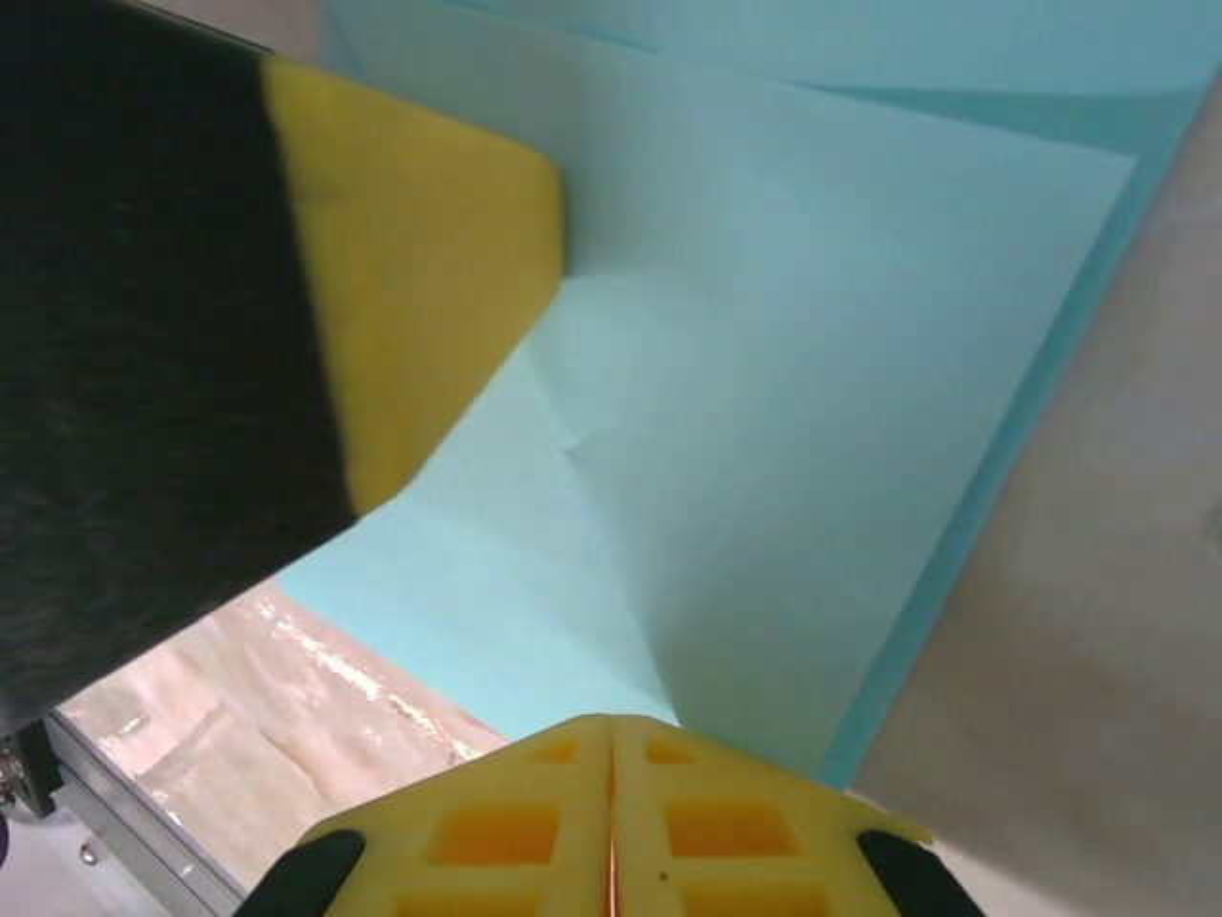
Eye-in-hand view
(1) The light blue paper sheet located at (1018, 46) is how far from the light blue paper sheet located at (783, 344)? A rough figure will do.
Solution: 32 mm.
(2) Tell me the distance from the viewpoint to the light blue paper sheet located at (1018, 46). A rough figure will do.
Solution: 60 mm.
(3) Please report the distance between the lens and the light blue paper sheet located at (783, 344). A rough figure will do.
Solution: 79 mm.
